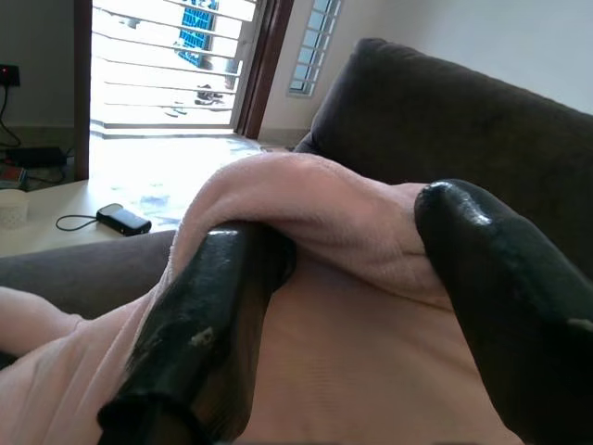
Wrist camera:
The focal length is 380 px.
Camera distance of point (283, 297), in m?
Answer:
Around 0.096 m.
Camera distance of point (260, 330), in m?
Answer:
Around 0.072 m.
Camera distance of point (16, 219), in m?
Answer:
Around 0.892 m.
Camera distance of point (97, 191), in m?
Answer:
Around 1.156 m.
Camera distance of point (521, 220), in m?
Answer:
Around 0.072 m.
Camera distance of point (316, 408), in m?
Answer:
Around 0.095 m.
